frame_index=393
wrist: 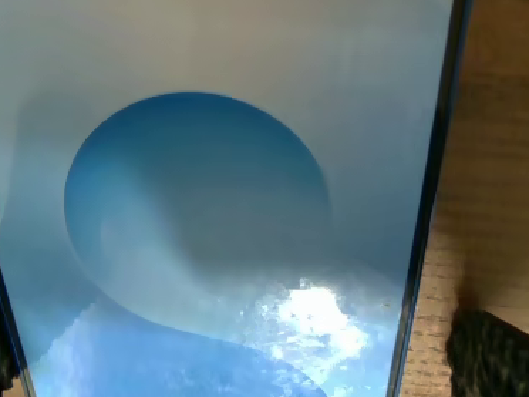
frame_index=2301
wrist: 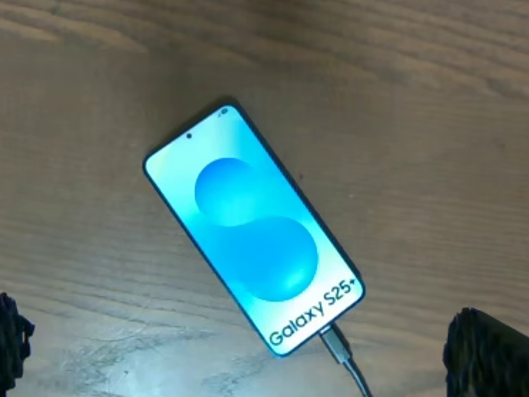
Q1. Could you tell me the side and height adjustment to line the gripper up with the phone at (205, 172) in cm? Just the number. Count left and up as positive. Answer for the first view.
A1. [0.4, 4.0]

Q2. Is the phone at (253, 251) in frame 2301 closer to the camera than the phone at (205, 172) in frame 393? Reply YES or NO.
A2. NO

